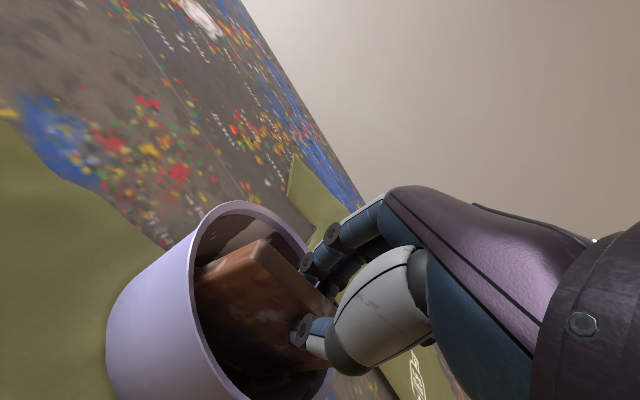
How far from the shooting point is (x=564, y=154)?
0.873m

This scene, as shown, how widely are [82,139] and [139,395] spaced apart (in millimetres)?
180

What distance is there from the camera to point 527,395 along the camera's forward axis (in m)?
0.044

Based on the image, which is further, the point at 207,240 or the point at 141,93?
the point at 141,93

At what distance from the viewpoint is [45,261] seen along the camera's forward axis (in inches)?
6.00

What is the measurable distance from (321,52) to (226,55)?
51.5 cm

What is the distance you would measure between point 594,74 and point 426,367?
93.1 cm

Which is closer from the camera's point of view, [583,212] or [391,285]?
[391,285]

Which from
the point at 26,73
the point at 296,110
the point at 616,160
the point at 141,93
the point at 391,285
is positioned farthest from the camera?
the point at 616,160

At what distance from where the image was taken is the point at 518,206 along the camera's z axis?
940mm

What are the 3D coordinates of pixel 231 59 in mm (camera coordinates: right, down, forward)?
(-172, -273, 549)

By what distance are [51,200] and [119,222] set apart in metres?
0.039

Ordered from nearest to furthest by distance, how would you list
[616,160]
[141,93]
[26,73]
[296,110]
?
[26,73]
[141,93]
[296,110]
[616,160]

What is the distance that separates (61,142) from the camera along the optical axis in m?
0.195

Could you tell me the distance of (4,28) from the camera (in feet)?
0.658

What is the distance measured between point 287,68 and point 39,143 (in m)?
0.926

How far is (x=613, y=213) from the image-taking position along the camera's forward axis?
0.882 metres

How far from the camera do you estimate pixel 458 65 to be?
0.878 meters

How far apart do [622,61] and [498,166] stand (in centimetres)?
40.2

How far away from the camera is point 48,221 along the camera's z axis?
162 mm

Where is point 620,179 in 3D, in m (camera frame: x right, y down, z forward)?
(0.912, -0.062, 0.856)

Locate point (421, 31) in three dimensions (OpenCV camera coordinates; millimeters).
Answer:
(316, -525, 878)
